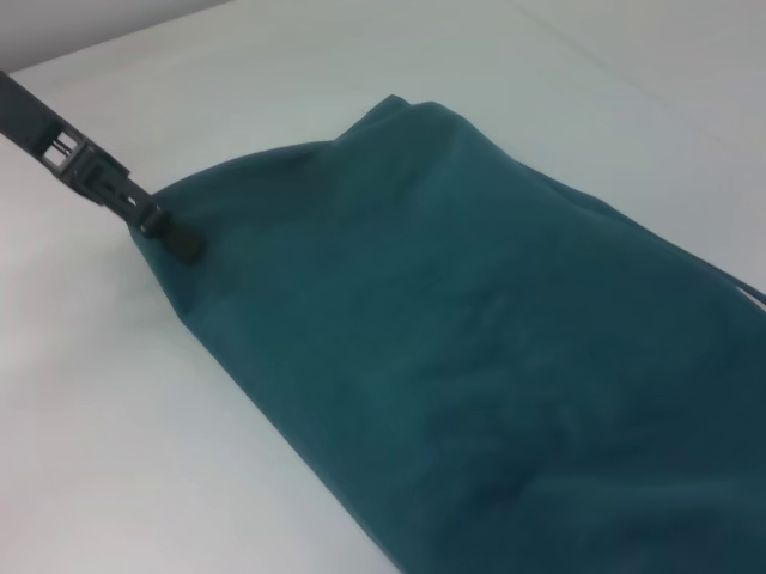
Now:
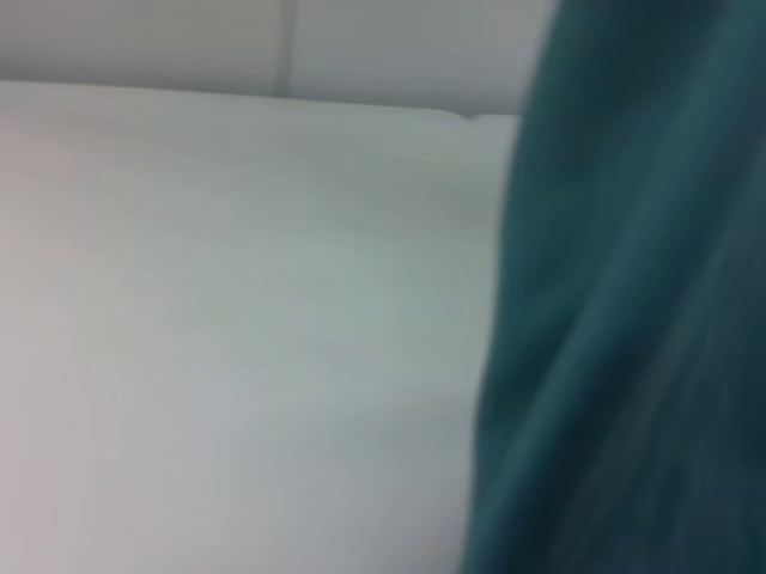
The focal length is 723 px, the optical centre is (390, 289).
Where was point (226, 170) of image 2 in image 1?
[221, 80]
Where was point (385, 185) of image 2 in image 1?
[355, 45]
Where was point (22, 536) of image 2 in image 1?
[158, 371]
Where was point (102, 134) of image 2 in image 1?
[118, 85]
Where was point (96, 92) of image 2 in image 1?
[102, 50]
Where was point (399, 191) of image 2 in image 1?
[367, 47]
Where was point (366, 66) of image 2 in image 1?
out of view
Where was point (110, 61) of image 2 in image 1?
[103, 18]
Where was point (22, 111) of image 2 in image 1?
[53, 88]
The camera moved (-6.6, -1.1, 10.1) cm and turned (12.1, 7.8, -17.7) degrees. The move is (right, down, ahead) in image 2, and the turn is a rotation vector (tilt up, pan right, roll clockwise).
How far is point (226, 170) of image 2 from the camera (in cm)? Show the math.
Same point in image 1: (221, 80)
Lens distortion: small
Corrected for the turn = (221, 80) rotated by (-12.1, -7.8, 17.7) degrees = (174, 176)
Disparity in x = 174 - 226 = -52 px
Pixels from centre = 174 - 390 = -216 px
Depth = (focal length · move right - pixels from centre · move ahead) / disparity = (723 · (-6.6) - (-216) · 10.1) / (-52) = (-4771.8 - (-2181.6)) / (-52) = -2590.2 / (-52) = 49.8 cm
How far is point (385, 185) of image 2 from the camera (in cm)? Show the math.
Same point in image 1: (355, 45)
Lens distortion: small
Corrected for the turn = (355, 45) rotated by (-12.1, -7.8, 17.7) degrees = (311, 189)
Disparity in x = 311 - 385 = -74 px
Pixels from centre = 311 - 390 = -79 px
Depth = (focal length · move right - pixels from centre · move ahead) / disparity = (723 · (-6.6) - (-79) · 10.1) / (-74) = (-4771.8 - (-797.9)) / (-74) = -3973.9 / (-74) = 53.7 cm
